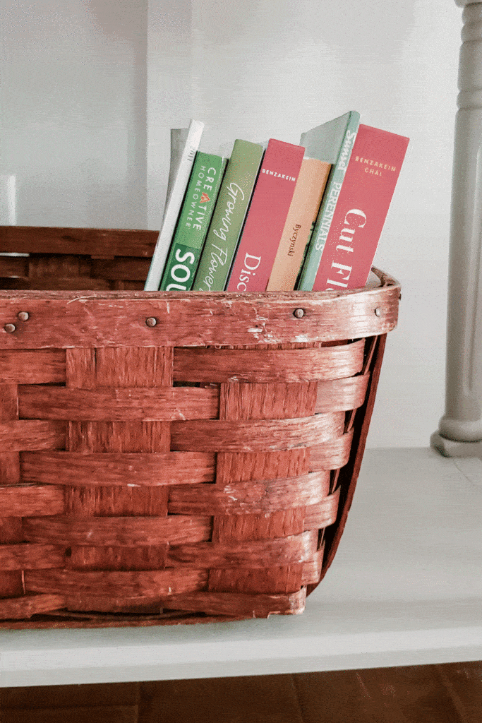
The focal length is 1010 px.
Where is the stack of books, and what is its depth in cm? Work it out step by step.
Position in the image: (276, 210)
Endpoints: (157, 243), (398, 176)
Size in the image = sqrt((398 - 157)^2 + (243 - 176)^2) = 250 px
Real size: about 21.3 cm
Depth = focal length * real size / size in the image = 1010 * 21.3 / 250 = 86.1 cm
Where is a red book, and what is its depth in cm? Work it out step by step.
Position in the image: (360, 209)
Endpoints: (336, 289), (385, 130)
Size in the image = sqrt((385 - 336)^2 + (289 - 130)^2) = 166 px
Real size: about 14.1 cm
Depth = focal length * real size / size in the image = 1010 * 14.1 / 166 = 85.8 cm
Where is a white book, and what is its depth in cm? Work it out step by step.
Position in the image: (174, 195)
Endpoints: (151, 291), (191, 120)
Size in the image = sqrt((191 - 151)^2 + (291 - 120)^2) = 176 px
Real size: about 15.0 cm
Depth = focal length * real size / size in the image = 1010 * 15.0 / 176 = 86.1 cm
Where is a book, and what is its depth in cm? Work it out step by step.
Position in the image: (338, 155)
Endpoints: (308, 290), (339, 116)
Size in the image = sqrt((339 - 308)^2 + (290 - 116)^2) = 177 px
Real size: about 15.1 cm
Depth = focal length * real size / size in the image = 1010 * 15.1 / 177 = 86.2 cm
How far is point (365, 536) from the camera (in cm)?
106.3
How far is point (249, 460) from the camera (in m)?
0.81
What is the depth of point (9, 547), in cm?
80.0
